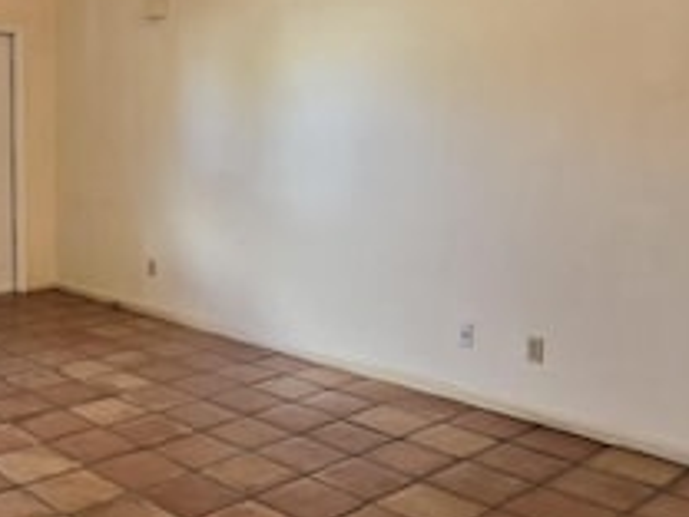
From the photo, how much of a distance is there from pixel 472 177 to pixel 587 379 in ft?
3.28

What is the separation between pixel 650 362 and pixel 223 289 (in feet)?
7.99

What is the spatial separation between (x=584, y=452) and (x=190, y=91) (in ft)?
9.74

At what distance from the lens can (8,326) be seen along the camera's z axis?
5555 mm

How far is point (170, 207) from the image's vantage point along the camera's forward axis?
19.1 feet

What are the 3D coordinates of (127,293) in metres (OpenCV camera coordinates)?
(-1.51, 0.24, 6.22)

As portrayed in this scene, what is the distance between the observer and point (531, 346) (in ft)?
14.5

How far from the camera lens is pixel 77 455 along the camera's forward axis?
3.62 metres

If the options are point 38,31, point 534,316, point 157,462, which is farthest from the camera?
point 38,31

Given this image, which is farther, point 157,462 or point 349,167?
point 349,167

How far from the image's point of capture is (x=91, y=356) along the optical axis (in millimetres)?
5008

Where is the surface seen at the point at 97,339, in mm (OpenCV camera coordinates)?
(-1482, 488, 5357)

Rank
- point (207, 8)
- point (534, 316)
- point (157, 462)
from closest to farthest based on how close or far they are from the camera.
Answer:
1. point (157, 462)
2. point (534, 316)
3. point (207, 8)

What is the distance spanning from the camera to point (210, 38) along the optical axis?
17.6ft

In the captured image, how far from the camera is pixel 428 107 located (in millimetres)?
4534

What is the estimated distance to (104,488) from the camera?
131 inches

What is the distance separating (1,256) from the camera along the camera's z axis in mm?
6448

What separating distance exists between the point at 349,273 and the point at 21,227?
2.86 metres

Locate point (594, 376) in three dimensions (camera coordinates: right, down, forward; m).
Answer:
(1.00, 0.48, 4.26)

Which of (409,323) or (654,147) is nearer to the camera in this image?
(654,147)

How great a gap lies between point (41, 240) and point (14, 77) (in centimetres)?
124

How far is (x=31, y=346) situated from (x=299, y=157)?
74.3 inches

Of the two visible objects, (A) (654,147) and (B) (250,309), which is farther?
(B) (250,309)
